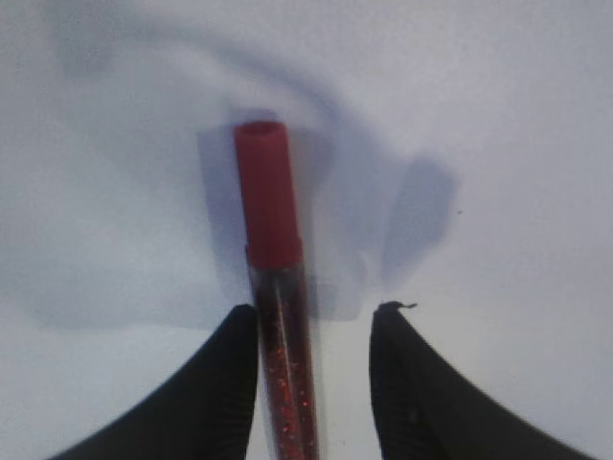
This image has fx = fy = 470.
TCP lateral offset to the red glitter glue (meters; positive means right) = -0.01
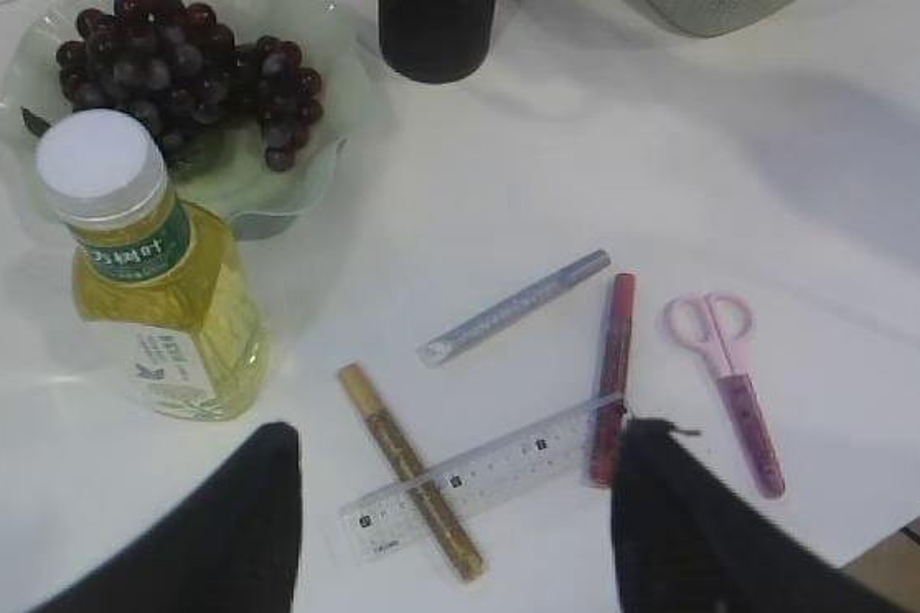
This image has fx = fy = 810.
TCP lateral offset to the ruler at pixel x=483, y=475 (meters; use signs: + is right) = 0.02
